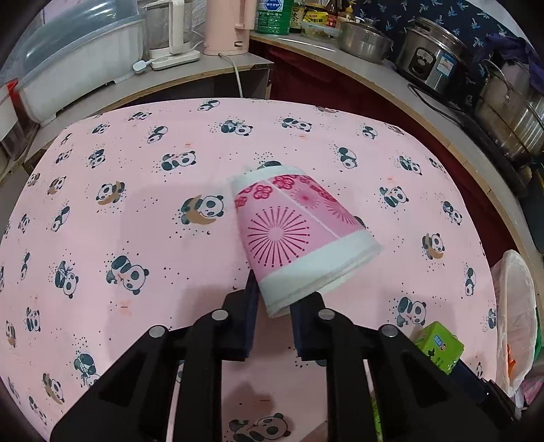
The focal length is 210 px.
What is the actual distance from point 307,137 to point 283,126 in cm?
3.2

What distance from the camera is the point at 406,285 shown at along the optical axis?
14.0 centimetres

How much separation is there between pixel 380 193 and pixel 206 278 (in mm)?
175

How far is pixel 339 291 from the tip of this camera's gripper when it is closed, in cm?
4.9

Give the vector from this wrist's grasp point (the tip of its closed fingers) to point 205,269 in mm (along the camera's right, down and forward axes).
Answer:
(-44, -3, 1)

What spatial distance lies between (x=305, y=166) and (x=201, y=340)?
17.1 centimetres

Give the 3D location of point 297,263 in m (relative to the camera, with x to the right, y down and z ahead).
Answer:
(0.012, 0.020, 0.095)

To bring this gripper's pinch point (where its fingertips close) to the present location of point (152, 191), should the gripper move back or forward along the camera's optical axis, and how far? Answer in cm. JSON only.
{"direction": "forward", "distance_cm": 2.9}

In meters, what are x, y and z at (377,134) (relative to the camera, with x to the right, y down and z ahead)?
(0.146, -0.121, 0.248)

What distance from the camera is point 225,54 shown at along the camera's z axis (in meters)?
0.464

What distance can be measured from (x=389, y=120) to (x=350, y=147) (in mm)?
243

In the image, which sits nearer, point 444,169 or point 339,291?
point 339,291

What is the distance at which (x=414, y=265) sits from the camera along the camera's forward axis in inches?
5.91

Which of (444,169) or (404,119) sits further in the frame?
(404,119)

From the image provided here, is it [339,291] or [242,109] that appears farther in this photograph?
[242,109]

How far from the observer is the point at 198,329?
67mm

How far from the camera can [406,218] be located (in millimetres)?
176

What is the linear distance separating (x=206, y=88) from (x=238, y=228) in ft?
1.477

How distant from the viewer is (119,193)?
0.508 ft

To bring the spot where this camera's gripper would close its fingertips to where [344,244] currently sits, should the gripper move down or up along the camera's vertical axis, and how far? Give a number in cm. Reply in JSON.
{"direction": "up", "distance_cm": 2.3}

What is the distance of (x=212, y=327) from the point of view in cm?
6.9

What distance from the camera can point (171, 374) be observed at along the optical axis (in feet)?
0.179

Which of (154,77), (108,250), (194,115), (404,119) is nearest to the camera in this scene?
(108,250)

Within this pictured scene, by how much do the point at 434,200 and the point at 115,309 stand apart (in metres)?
0.325

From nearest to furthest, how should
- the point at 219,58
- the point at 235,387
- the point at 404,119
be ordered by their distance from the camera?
the point at 235,387, the point at 404,119, the point at 219,58

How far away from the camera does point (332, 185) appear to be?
0.184m

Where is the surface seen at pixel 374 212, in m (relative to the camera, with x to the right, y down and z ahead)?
(0.092, -0.007, 0.174)
